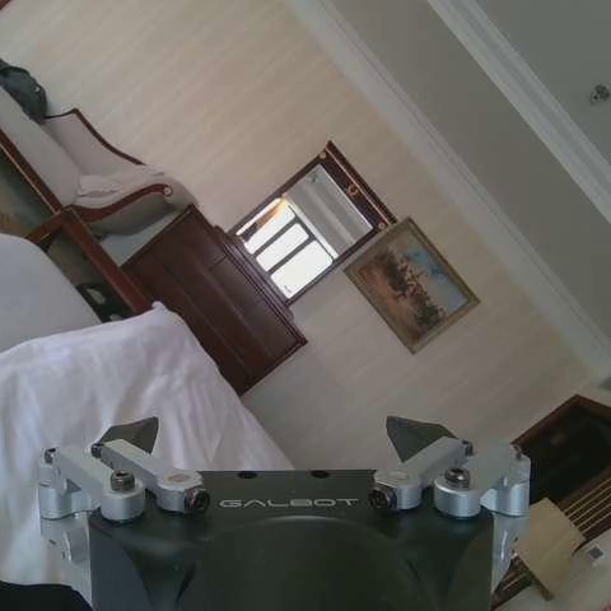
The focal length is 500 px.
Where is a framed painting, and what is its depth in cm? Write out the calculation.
Location: (404, 276)
Opposite edges: (375, 242), (446, 327)
Apparent size = √((446 − 375)² + (327 − 242)²) = 111 px
Actual size ≈ 81.2 cm
Depth = focal length × actual size ÷ apparent size = 500 × 81.2 ÷ 111 = 365.8 cm
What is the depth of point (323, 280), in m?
3.69
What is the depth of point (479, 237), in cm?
361.4
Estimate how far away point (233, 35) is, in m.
3.62
